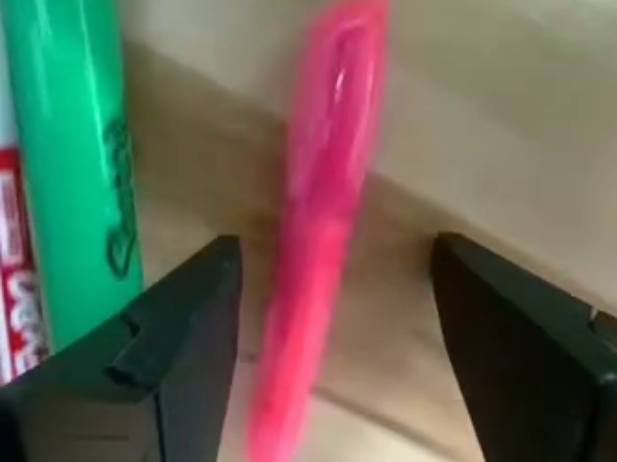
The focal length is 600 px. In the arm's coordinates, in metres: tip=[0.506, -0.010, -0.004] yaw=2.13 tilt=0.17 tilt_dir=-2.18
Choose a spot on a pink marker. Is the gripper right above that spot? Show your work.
Pink marker: pixel (312, 210)
Spot straight below the gripper: (344, 257)
Offset right in the picture ≈ -0.006 m
Offset up in the picture ≈ 0.012 m
Picture right, in the arm's axes = (cos(yaw), sin(yaw)) = (cos(2.13), sin(2.13)) = (-0.531, 0.848)
Picture up, in the arm's axes = (-sin(yaw), cos(yaw)) = (-0.848, -0.531)
Move = offset right · picture right + offset up · picture up = -0.006 · (-0.531, 0.848) + 0.012 · (-0.848, -0.531) = (-0.007, -0.011) m
New position = tip + move = (0.506, -0.010) + (-0.007, -0.011) = (0.499, -0.021) m
Distance to move = √((-0.007)² + (-0.011)²) = 0.013 m
Lined up (within 0.02 m)? 0.013 < 0.02, so yes
